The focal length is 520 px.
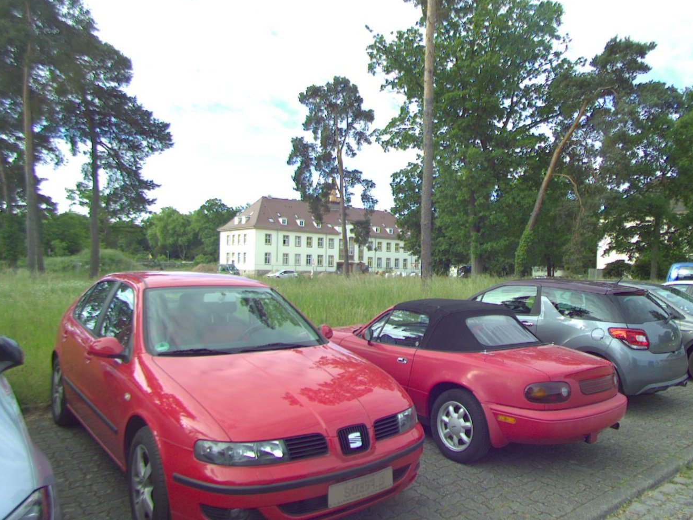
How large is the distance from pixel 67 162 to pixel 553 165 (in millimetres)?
39860

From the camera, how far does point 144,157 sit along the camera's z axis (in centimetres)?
4710

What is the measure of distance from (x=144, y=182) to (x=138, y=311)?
146 ft

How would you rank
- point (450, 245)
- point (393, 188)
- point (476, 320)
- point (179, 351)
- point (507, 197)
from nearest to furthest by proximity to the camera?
point (476, 320), point (179, 351), point (507, 197), point (450, 245), point (393, 188)

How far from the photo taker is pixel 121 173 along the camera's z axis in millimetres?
44275

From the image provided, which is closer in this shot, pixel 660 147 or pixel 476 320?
pixel 476 320

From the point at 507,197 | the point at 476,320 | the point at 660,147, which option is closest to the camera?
the point at 476,320

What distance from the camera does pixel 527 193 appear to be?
43.8 meters

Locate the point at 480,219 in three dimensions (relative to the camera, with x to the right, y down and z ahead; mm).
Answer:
(12207, -3494, 47041)

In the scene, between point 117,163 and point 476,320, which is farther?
point 117,163

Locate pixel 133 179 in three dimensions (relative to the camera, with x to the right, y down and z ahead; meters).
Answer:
(-17.91, -6.49, 45.14)

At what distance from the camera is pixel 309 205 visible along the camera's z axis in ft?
185

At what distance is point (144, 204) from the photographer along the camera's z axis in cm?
4441

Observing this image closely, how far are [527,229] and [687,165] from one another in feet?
61.7

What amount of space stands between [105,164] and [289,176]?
17315mm

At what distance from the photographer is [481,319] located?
15.7 ft

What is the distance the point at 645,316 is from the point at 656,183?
52.0 m

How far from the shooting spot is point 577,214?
42967 millimetres

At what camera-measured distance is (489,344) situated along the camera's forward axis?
499 centimetres

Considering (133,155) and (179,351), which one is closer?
(179,351)

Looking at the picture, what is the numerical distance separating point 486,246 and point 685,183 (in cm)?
2228

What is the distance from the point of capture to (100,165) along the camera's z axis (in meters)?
46.6

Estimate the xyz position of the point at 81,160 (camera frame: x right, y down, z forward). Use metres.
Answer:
(-19.76, -7.19, 40.38)
